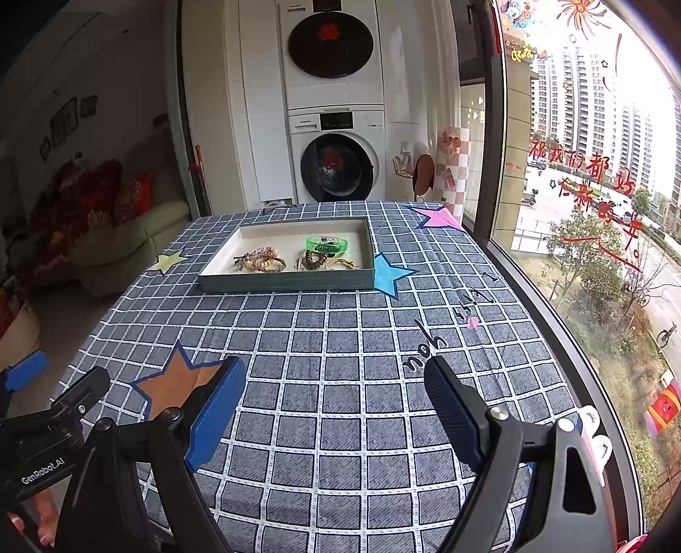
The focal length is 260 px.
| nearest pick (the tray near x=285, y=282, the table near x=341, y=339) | the table |
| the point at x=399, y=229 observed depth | 569 millimetres |
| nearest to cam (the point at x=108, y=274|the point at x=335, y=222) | the point at x=335, y=222 |
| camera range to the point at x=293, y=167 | 1586 millimetres |
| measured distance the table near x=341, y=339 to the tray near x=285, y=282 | 133 millimetres |
